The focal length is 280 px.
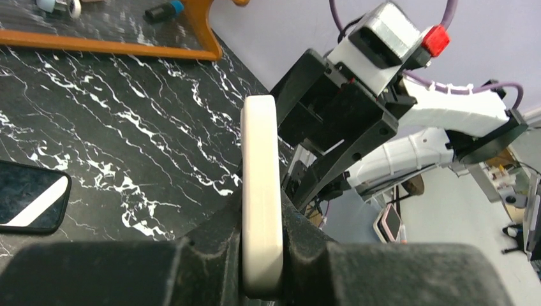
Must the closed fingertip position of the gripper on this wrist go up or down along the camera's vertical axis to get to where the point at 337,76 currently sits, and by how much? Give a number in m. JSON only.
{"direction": "up", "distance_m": 0.088}

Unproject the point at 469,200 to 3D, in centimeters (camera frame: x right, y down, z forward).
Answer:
(192.8, 42.5, 257.9)

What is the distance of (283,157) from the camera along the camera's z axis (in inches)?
27.66

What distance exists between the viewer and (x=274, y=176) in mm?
90

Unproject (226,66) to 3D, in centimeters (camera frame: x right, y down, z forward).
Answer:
(-9.9, -22.8, 70.5)

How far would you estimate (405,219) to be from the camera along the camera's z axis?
2.91 m

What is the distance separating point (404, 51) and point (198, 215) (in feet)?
1.25

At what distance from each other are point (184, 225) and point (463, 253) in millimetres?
438

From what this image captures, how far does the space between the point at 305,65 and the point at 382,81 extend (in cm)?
7.1

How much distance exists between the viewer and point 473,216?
8.088 feet

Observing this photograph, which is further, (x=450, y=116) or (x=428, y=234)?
(x=428, y=234)

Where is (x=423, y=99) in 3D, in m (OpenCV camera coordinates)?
(0.213, -0.076, 0.369)

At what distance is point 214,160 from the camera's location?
0.54 meters

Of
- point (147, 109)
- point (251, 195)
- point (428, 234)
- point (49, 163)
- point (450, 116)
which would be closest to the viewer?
point (251, 195)

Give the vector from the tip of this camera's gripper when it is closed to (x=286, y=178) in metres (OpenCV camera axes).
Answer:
(0.052, 0.037, 0.518)

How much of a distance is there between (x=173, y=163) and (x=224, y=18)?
1.566ft

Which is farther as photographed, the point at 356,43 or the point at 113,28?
the point at 113,28

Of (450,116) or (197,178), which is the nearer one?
(450,116)

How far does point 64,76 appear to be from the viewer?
0.40 metres

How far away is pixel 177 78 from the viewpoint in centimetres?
56.3

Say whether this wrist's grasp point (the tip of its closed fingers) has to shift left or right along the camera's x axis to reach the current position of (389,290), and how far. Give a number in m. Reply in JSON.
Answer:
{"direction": "right", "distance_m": 0.016}

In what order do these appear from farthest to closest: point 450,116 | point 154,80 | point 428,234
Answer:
point 428,234
point 154,80
point 450,116

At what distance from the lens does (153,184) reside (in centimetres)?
42.8

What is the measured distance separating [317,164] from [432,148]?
1.075 feet

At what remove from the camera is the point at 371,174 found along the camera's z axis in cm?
55.0

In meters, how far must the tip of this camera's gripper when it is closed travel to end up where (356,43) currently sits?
0.15

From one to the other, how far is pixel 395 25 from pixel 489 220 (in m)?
2.92
